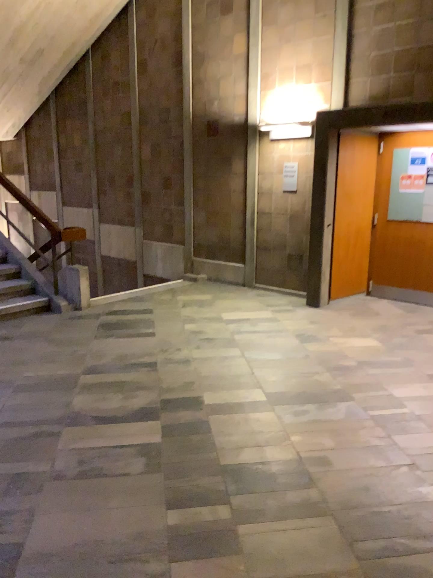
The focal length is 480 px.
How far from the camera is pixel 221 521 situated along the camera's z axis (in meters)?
2.16

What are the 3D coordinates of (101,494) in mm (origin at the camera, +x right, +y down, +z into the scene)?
(-558, 1034, 2342)

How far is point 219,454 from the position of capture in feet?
8.84

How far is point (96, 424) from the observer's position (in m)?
3.02

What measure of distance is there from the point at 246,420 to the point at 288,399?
1.41ft

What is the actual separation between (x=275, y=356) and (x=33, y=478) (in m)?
2.26

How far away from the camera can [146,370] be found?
12.8ft

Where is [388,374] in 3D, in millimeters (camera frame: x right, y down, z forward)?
(1362, 728, 3787)

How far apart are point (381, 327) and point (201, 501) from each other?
10.7 feet

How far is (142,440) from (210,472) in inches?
20.2

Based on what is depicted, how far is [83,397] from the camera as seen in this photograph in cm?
339

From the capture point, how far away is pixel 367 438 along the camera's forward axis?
2854 mm

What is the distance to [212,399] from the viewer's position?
3.38m

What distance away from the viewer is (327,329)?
4848mm

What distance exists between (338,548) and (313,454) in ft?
2.30

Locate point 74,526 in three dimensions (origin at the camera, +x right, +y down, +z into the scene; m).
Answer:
(-0.63, 1.08, 2.13)

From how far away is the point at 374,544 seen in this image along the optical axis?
2.03 metres
